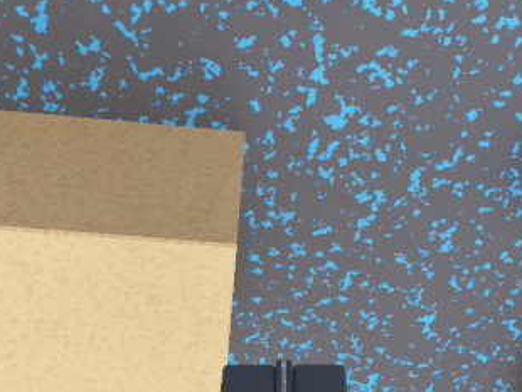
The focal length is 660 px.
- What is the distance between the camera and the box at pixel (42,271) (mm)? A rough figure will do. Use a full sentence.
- The box at pixel (42,271) sits 183 millimetres from the camera.
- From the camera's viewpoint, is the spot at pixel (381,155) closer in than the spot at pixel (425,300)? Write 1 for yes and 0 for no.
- 1
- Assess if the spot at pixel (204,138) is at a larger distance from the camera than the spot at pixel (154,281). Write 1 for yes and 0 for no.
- 1
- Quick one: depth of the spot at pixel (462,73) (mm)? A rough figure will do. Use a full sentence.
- The distance from the camera to the spot at pixel (462,73) comes out to 220 millimetres.
